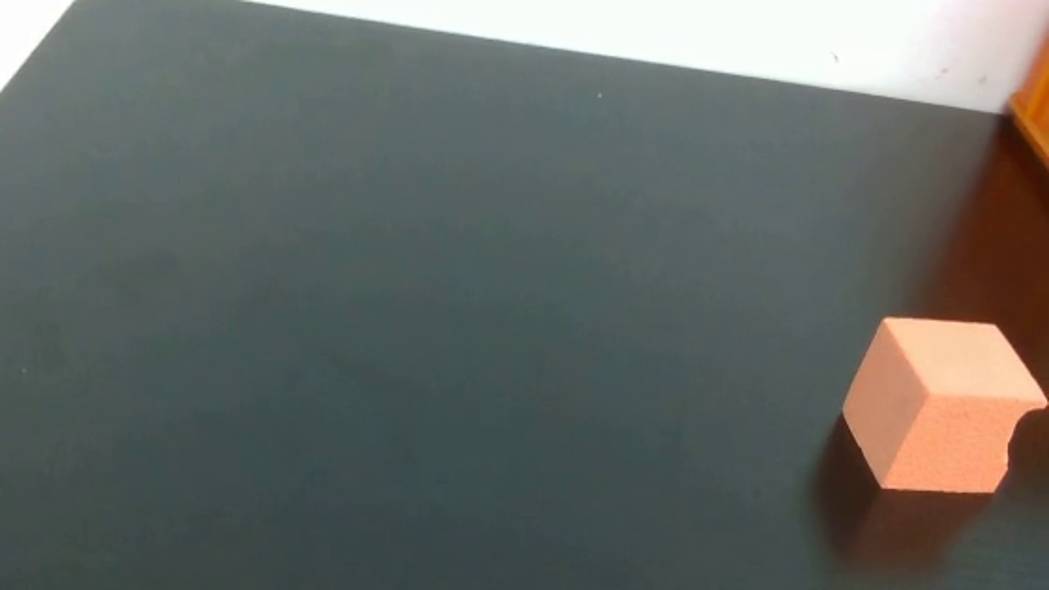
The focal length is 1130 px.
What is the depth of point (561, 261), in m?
0.409
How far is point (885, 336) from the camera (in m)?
0.338
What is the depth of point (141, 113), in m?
0.452
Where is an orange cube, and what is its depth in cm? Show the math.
Position in the image: (937, 401)
Opposite edges: (846, 400), (1027, 413)
Size in the image = √((1027 − 846)² + (413 − 400)²) = 181 px
True size ≈ 5.2 cm
Depth = focal length × true size ÷ size in the image = 1130 × 5.2 ÷ 181 = 32.5 cm
